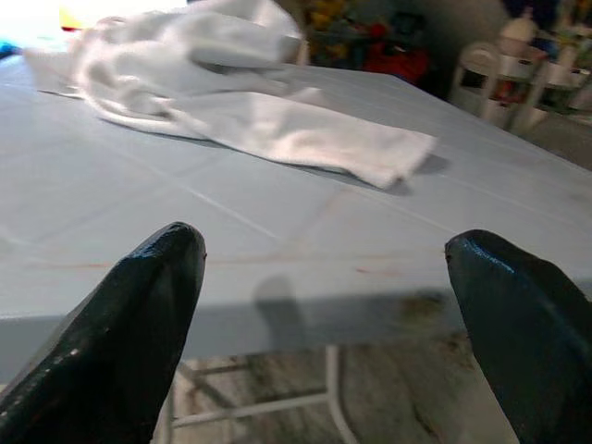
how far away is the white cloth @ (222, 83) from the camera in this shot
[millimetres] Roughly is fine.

358 mm

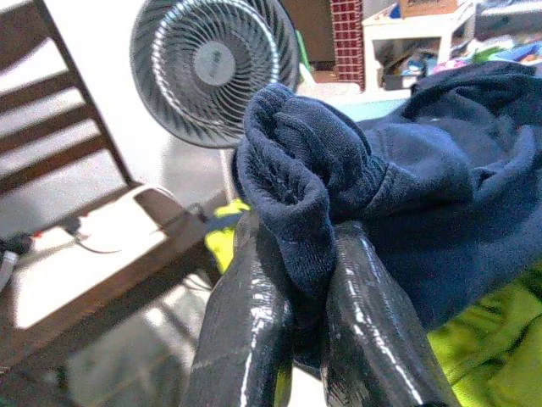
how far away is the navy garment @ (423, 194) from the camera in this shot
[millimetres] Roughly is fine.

95 mm

